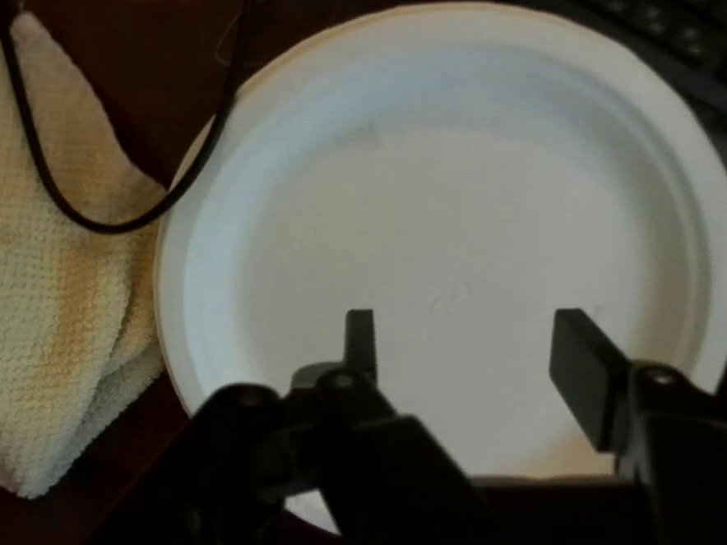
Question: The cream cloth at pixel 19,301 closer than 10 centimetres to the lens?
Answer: No

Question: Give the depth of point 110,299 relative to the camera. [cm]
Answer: 27.0 centimetres

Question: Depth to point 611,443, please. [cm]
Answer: 13.4 centimetres

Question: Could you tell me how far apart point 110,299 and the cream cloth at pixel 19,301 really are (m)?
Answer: 0.036 metres

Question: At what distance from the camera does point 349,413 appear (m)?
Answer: 0.111 metres

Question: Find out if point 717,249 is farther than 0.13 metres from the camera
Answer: Yes

